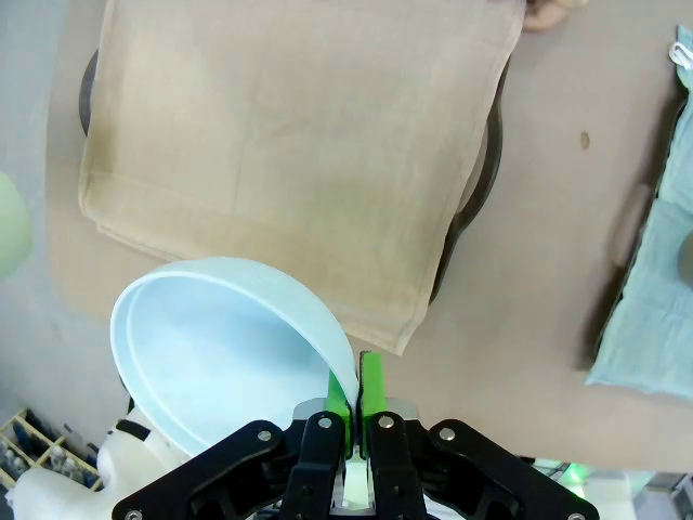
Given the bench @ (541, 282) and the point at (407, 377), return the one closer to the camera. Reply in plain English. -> The bench @ (541, 282) and the point at (407, 377) differ in depth, and the closer of them is the bench @ (541, 282).
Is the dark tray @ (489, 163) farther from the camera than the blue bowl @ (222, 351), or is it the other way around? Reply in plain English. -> In this photo, of the dark tray @ (489, 163) and the blue bowl @ (222, 351), the more distant one is the dark tray.
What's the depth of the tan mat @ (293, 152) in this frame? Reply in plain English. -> From the lens, the tan mat @ (293, 152) is about 33.7 centimeters away.
